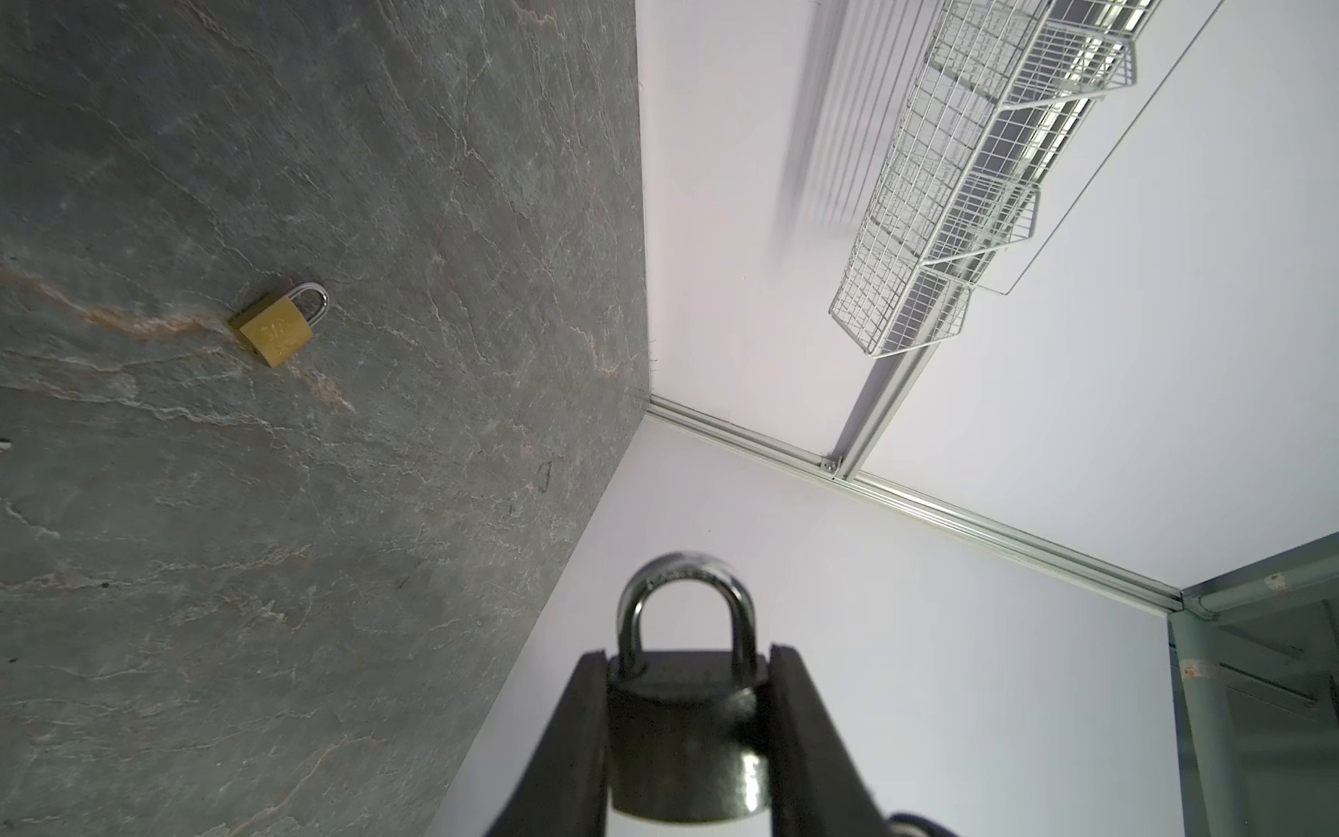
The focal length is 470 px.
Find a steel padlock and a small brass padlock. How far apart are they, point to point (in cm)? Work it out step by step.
Steel padlock: pixel (685, 719), depth ≈ 7.4 cm
Small brass padlock: pixel (272, 323), depth ≈ 21.6 cm
Difference in the image plane ≈ 20.6 cm
Depth difference = 21.6 − 7.4 = 14.2 cm
Distance = √(difference in the image plane² + depth difference²) = √(20.6² + 14.2²) = 25.0 cm
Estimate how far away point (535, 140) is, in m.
0.36
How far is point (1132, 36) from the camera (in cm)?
33.4
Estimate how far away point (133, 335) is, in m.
0.18
